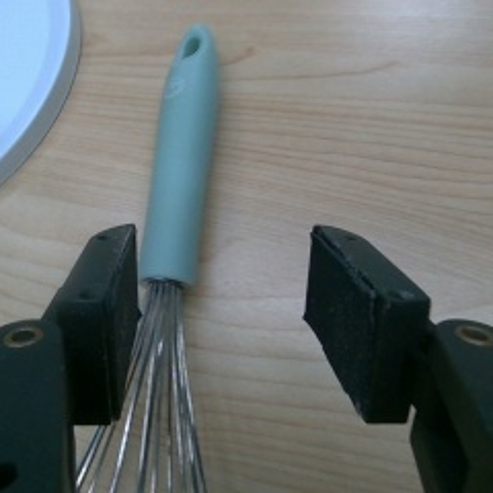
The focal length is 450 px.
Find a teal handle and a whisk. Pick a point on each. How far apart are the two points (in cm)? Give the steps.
Teal handle: pixel (187, 107), depth ≈ 18.3 cm
Whisk: pixel (142, 457), depth ≈ 15.5 cm
Gap across the image ≈ 13.1 cm
Depth gap = 18.3 - 15.5 = 2.8 cm
Total distance = √(gap across the image² + depth gap²) = √(13.1² + 2.8²) = 13.4 cm
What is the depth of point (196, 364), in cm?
17.0
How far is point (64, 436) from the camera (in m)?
0.052
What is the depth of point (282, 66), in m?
0.210
